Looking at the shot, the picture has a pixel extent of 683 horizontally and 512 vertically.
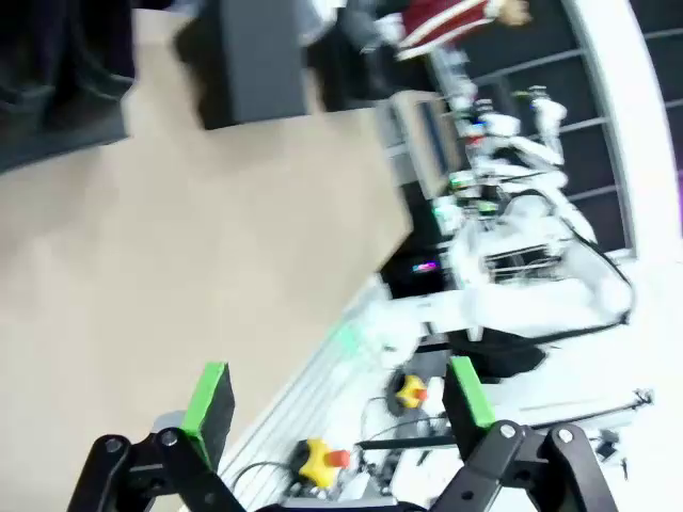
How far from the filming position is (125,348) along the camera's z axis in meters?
0.343

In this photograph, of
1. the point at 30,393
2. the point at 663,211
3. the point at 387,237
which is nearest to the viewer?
the point at 30,393

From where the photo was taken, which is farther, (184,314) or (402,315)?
(402,315)

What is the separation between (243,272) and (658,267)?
473.6 centimetres

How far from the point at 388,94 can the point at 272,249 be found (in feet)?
1.766

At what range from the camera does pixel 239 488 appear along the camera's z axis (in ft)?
1.853

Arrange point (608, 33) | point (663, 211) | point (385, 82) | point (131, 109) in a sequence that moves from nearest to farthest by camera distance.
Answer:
point (131, 109) → point (385, 82) → point (608, 33) → point (663, 211)

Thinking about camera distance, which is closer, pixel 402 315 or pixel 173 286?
pixel 173 286

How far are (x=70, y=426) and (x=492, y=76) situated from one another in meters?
4.765

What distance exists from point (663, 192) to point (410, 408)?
13.609 feet

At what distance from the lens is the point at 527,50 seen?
3.569 meters

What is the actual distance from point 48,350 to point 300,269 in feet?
1.394

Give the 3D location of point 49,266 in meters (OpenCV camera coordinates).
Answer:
(-0.270, 0.004, 0.287)

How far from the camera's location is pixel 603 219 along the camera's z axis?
3934 mm

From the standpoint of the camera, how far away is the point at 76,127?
0.879ft

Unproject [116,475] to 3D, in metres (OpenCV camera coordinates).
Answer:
(-0.058, 0.055, 0.077)

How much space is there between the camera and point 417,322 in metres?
1.022

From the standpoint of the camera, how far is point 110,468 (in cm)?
7.7

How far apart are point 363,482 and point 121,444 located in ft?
2.836

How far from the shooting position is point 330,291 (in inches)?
27.80

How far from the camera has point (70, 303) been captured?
30.1 cm

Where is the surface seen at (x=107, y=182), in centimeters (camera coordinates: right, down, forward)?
(-25.2, -8.5, 35.9)

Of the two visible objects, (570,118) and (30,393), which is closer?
(30,393)
